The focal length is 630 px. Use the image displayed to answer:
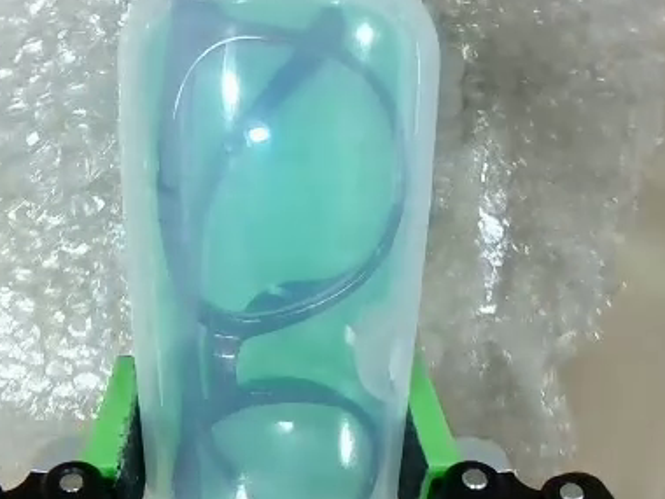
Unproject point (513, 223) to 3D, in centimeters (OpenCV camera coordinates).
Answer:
(5.6, -0.8, 19.1)

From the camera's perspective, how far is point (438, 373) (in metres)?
0.22

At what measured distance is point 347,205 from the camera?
0.11 m

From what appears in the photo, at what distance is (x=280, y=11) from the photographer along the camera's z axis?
102 millimetres

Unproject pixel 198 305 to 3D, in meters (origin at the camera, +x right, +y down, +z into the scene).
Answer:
(-0.024, 0.010, 0.113)

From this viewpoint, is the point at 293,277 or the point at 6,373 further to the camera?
the point at 6,373

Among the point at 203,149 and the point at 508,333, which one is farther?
the point at 508,333

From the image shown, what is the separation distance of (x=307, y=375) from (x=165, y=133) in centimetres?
5.2

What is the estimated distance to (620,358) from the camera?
15.9 cm

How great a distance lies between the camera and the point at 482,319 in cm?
21.2

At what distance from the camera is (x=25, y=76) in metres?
0.16

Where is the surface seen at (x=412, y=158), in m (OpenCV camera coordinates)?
(0.015, -0.016, 0.114)

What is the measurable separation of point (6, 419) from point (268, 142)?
0.16 m

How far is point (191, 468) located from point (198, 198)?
2.15 inches

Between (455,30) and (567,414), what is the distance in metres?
0.12

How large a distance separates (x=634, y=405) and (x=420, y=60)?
11.1 cm

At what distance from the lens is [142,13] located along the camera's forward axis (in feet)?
0.34

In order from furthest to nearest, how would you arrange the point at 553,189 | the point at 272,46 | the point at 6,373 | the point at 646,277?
the point at 6,373 > the point at 553,189 > the point at 646,277 > the point at 272,46

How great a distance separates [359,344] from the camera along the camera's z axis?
0.12 m

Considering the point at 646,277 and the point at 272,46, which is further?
the point at 646,277

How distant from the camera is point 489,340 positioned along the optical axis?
21.4 centimetres

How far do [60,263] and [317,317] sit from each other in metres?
0.11

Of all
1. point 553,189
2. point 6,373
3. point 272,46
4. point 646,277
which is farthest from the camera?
point 6,373
